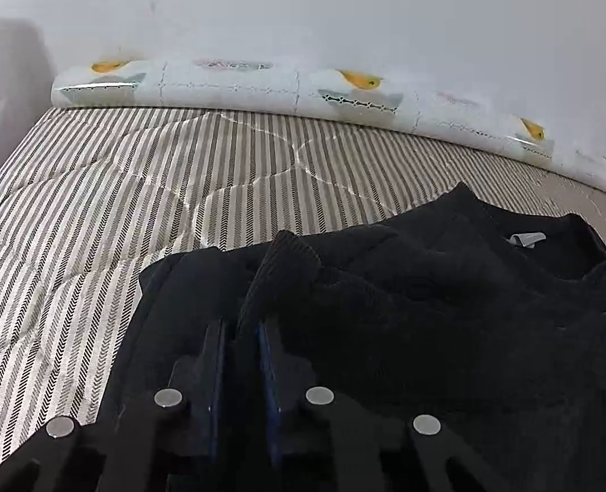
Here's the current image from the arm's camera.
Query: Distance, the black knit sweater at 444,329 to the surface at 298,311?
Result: 7.7 cm
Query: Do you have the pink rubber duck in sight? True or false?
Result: false
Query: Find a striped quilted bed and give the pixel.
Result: 74,215
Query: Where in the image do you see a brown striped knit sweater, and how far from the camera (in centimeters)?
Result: not in frame
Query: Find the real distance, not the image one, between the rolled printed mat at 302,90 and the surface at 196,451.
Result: 30.5 cm
